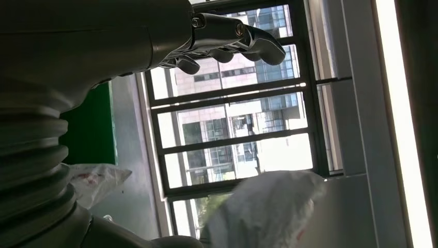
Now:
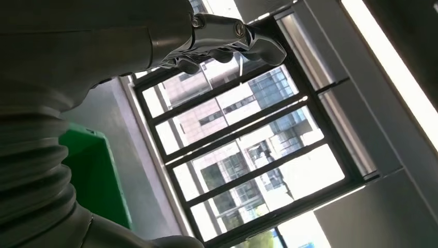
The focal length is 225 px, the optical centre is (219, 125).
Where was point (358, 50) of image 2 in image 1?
[369, 54]
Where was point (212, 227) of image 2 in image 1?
[180, 177]
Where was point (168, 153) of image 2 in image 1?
[156, 98]
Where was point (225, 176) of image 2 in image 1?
[204, 137]
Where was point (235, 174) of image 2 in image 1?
[213, 138]
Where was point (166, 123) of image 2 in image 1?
[162, 69]
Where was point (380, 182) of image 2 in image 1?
[342, 180]
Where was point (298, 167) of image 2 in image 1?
[274, 147]
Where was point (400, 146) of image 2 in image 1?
[370, 155]
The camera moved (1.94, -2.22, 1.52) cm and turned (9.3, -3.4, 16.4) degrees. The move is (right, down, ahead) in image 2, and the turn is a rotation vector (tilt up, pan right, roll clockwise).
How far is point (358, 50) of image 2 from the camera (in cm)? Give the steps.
In image 1: (369, 54)
Lens distortion: small
Corrected for the turn = (369, 54) rotated by (-9.3, 3.4, -16.4) degrees = (359, 50)
Disparity in x = 359 - 358 = 1 px, too small to triangulate
Estimated depth ≈ 266.2 cm
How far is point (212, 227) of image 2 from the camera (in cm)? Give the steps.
In image 1: (180, 177)
Lens distortion: small
Corrected for the turn = (180, 177) rotated by (-9.3, 3.4, -16.4) degrees = (214, 224)
Disparity in y = 224 - 227 = -3 px, too small to triangulate
Estimated depth ≈ 305.8 cm
